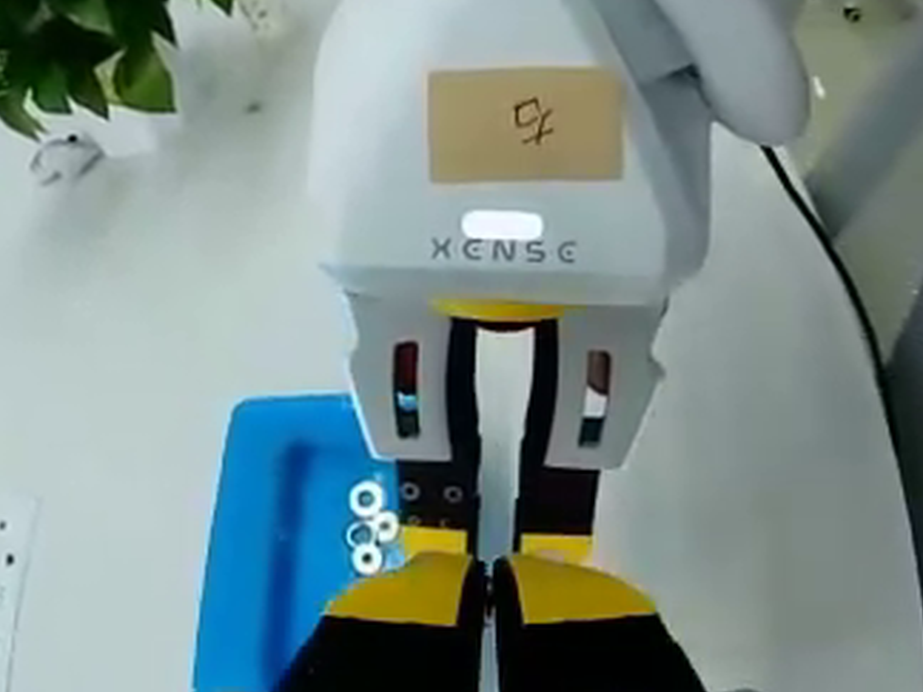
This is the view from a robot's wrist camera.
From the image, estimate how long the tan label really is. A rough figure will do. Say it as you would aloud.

one inch

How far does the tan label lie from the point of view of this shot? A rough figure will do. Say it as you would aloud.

three inches

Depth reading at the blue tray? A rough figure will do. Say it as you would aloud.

twelve inches

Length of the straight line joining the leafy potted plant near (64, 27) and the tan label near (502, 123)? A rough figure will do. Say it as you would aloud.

twenty-one inches

